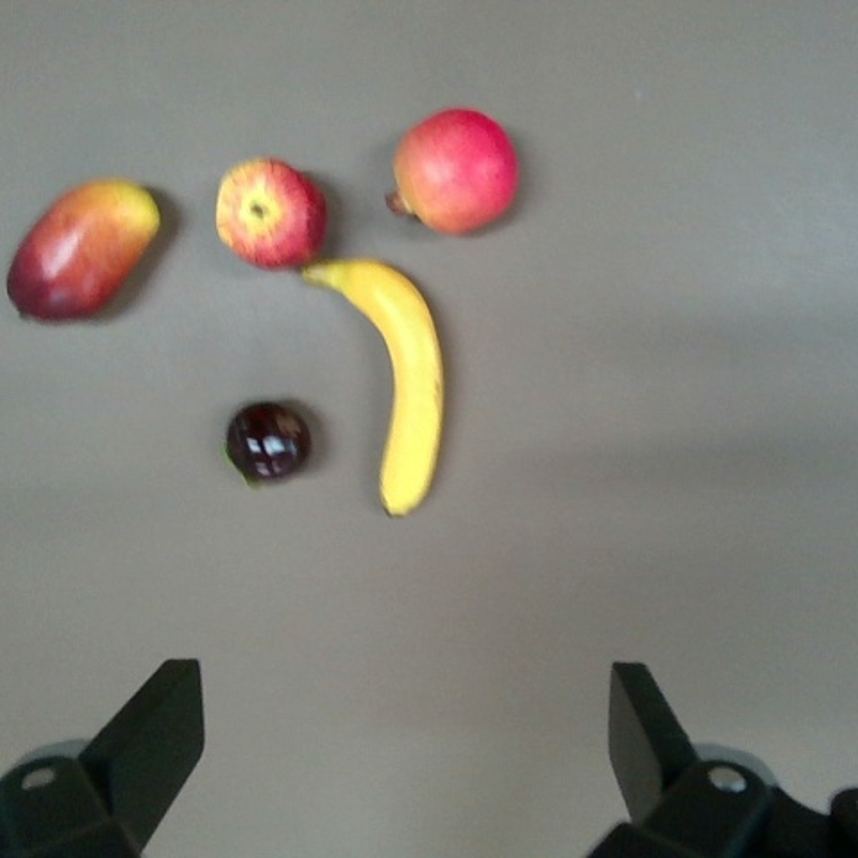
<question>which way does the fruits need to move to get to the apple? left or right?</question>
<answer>left</answer>
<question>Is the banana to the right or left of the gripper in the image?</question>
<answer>left</answer>
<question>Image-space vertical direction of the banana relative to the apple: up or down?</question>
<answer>down</answer>
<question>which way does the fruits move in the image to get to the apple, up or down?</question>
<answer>up</answer>
